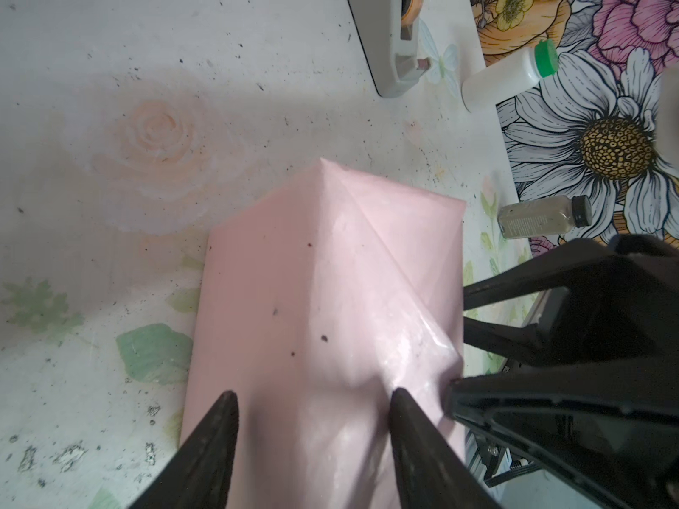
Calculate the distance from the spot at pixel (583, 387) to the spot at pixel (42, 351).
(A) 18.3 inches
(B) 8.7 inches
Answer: B
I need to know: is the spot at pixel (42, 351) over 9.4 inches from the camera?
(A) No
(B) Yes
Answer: A
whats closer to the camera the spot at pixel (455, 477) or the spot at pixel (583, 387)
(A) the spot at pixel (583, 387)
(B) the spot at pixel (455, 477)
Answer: B
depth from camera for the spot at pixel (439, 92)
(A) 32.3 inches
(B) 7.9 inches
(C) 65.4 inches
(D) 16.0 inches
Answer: D
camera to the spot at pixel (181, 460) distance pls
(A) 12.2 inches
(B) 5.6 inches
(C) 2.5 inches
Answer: C
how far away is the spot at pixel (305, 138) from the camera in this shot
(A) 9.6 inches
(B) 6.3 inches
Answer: A
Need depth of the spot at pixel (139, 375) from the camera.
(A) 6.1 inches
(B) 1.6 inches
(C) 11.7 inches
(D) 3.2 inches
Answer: A
